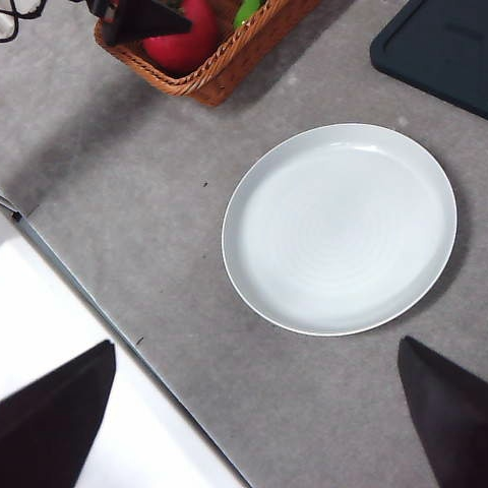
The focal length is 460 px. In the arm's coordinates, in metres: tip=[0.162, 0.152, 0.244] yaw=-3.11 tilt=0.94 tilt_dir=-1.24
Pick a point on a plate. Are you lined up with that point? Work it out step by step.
Plate: at (341, 224)
Spot straight below the gripper: (379, 441)
Error right in the image: about -0.009 m
Error up in the image: about 0.162 m
Image right, in the arm's axes = (cos(yaw), sin(yaw)) = (cos(-3.11), sin(-3.11)) = (-1.000, -0.032)
Image up, in the arm's axes = (-sin(yaw), cos(yaw)) = (0.032, -1.000)
Move = error right * image right + error up * image up = -0.009 * (-1.000, -0.032) + 0.162 * (0.032, -1.000) = (0.014, -0.162) m
Goal = tip + move = (0.162, 0.152) + (0.014, -0.162) = (0.176, -0.010) m
Length of the move = sqrt(0.014^2 + (-0.162)^2) = 0.163 m
Lined up (within 0.02 m)? 0.163 >= 0.02, so no
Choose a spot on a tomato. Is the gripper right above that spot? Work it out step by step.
Tomato: at (180, 53)
Spot straight below the gripper: (379, 441)
Error right in the image: about -0.140 m
Error up in the image: about 0.352 m
Image right, in the arm's axes = (cos(yaw), sin(yaw)) = (cos(-3.11), sin(-3.11)) = (-1.000, -0.032)
Image up, in the arm's axes = (-sin(yaw), cos(yaw)) = (0.032, -1.000)
Move = error right * image right + error up * image up = -0.140 * (-1.000, -0.032) + 0.352 * (0.032, -1.000) = (0.151, -0.348) m
Goal = tip + move = (0.162, 0.152) + (0.151, -0.348) = (0.313, -0.196) m
Length of the move = sqrt(0.151^2 + (-0.348)^2) = 0.379 m
Lined up (within 0.02 m)? 0.379 >= 0.02, so no
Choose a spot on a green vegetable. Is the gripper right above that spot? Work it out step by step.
Green vegetable: at (239, 20)
Spot straight below the gripper: (379, 441)
Error right in the image: about -0.083 m
Error up in the image: about 0.387 m
Image right, in the arm's axes = (cos(yaw), sin(yaw)) = (cos(-3.11), sin(-3.11)) = (-1.000, -0.032)
Image up, in the arm's axes = (-sin(yaw), cos(yaw)) = (0.032, -1.000)
Move = error right * image right + error up * image up = -0.083 * (-1.000, -0.032) + 0.387 * (0.032, -1.000) = (0.095, -0.384) m
Goal = tip + move = (0.162, 0.152) + (0.095, -0.384) = (0.257, -0.232) m
Length of the move = sqrt(0.095^2 + (-0.384)^2) = 0.396 m
Lined up (within 0.02 m)? 0.396 >= 0.02, so no
